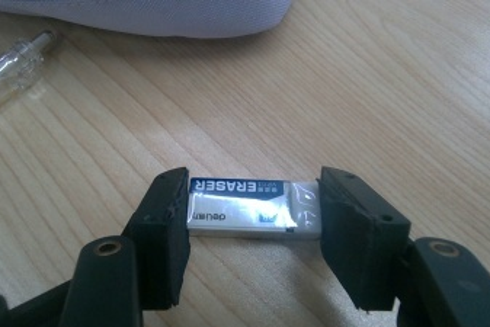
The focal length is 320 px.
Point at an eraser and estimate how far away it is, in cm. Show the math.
Position in the image: (253, 208)
Edges: (188, 206), (318, 210)
Apparent size = sqrt((318 - 188)^2 + (210 - 206)^2) = 130 px
Real size ≈ 3.6 cm
Depth = focal length * real size / apparent size = 320 * 3.6 / 130 = 8.9 cm
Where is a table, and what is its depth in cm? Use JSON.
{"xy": [428, 93], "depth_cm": 13.3}
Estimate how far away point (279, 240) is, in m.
0.11
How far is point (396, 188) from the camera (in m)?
0.12
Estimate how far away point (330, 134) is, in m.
0.12
